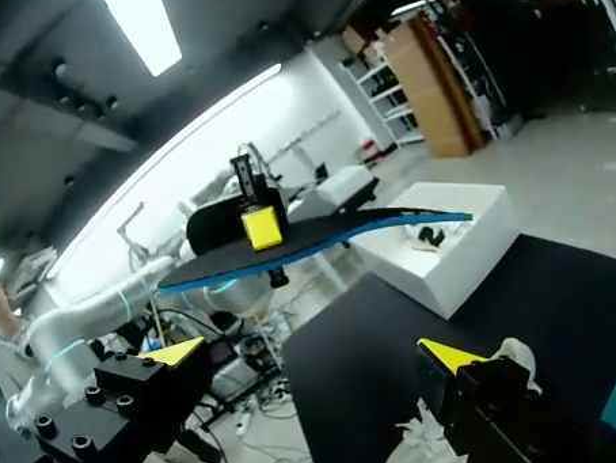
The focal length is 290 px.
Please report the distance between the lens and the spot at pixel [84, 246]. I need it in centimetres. 409.0 cm.
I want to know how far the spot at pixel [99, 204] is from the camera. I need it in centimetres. 409.9 cm.
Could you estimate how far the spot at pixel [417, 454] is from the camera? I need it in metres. 0.294 m.
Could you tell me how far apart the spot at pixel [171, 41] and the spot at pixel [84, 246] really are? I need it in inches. 167.2 in.
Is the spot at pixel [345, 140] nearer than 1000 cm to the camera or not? Yes.
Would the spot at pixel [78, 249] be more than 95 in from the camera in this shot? Yes.
